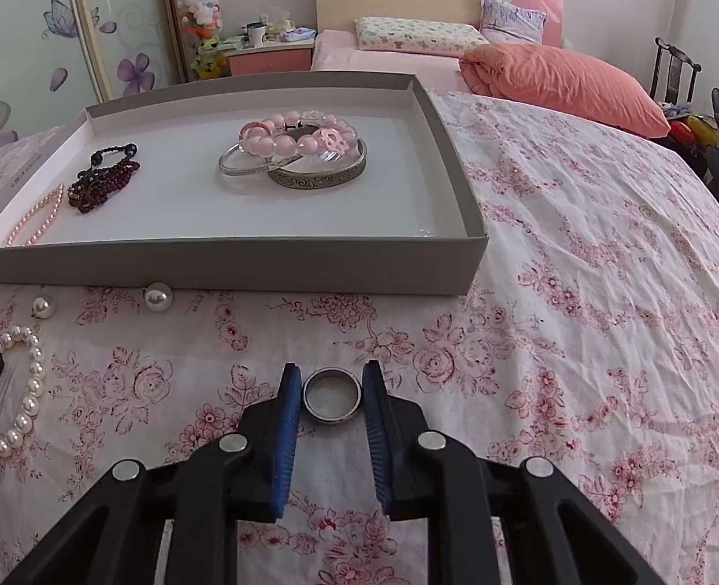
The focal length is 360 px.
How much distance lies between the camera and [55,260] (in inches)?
5.06

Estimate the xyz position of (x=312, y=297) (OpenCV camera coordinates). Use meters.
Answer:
(-0.020, 0.002, 0.151)

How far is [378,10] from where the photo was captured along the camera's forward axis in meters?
1.510

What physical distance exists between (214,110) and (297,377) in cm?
26.4

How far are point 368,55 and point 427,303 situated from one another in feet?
5.013

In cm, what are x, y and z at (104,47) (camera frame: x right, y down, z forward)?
(-108.0, -106.7, 96.8)

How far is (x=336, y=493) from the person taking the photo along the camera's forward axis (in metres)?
0.103

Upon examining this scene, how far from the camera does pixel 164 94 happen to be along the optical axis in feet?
0.828

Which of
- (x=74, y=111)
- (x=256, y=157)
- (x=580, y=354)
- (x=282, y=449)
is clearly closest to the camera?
(x=282, y=449)

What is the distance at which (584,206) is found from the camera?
20.7 cm

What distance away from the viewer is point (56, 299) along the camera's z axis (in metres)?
0.144

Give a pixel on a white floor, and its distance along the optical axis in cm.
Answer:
(188, 209), 18.6 cm

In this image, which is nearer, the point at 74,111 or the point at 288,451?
the point at 288,451

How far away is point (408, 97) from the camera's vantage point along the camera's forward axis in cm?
26.2

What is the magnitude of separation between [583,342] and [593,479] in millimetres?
63

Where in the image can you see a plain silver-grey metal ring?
(332, 394)

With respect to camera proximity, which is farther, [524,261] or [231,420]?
[524,261]

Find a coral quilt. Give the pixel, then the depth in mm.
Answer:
(564, 78), 796 mm

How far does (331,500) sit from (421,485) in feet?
0.154

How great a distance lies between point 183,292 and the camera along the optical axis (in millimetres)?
151
